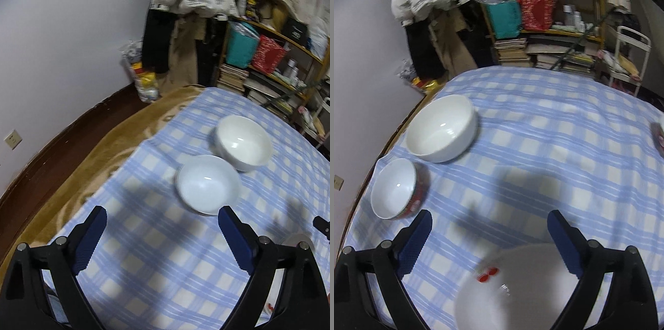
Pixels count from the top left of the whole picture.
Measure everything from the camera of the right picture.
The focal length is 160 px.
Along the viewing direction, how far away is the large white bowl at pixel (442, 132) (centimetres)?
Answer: 30.1 cm
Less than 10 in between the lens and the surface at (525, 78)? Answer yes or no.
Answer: No
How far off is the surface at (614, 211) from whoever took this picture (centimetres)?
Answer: 17.5 cm
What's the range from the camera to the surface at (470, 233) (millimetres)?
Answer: 203 mm
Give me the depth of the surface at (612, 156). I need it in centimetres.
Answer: 21.4 cm
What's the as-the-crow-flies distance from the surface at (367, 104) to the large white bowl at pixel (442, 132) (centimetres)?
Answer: 90.3 cm
